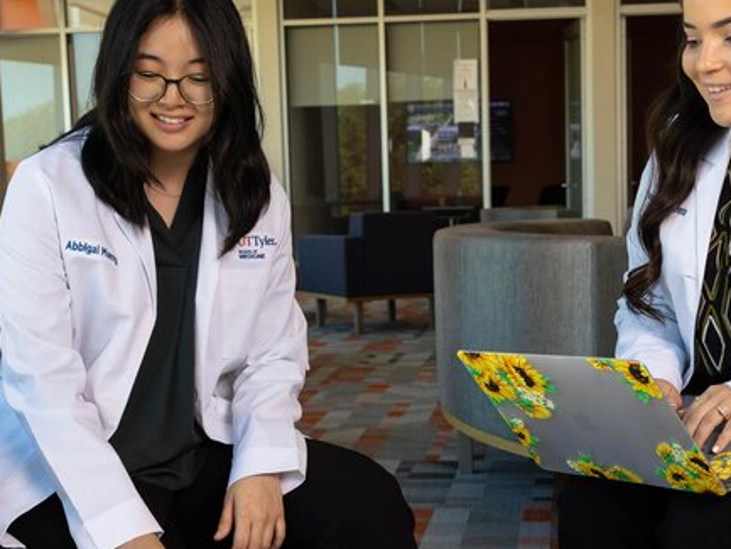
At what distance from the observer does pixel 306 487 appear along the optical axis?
164 cm

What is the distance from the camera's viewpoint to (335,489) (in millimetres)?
1628

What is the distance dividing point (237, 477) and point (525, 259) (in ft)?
5.30

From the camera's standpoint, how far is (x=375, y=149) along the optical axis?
9.87m

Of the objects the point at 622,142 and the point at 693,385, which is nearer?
the point at 693,385

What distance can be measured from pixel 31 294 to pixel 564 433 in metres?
0.76

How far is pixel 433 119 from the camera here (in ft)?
32.1

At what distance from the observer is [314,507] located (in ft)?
5.30

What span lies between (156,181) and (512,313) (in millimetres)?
1598

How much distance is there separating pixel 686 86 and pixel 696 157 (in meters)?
0.12

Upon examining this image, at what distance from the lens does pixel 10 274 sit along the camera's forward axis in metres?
1.57

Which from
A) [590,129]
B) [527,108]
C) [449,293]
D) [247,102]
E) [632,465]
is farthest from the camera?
[527,108]

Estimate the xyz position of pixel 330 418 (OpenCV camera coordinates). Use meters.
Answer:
(-0.14, 0.60, 4.60)

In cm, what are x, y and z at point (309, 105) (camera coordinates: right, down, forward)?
(-49, -154, 994)

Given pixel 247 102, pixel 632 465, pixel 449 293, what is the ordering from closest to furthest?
pixel 632 465, pixel 247 102, pixel 449 293

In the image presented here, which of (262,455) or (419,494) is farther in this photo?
(419,494)

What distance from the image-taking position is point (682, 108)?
1.74 meters

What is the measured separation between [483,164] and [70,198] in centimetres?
824

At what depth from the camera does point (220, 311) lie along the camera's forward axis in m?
1.69

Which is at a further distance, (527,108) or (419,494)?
(527,108)

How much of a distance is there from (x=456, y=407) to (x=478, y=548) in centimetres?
53

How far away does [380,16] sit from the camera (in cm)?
969

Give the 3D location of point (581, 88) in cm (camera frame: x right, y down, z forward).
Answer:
(193, -165, 949)
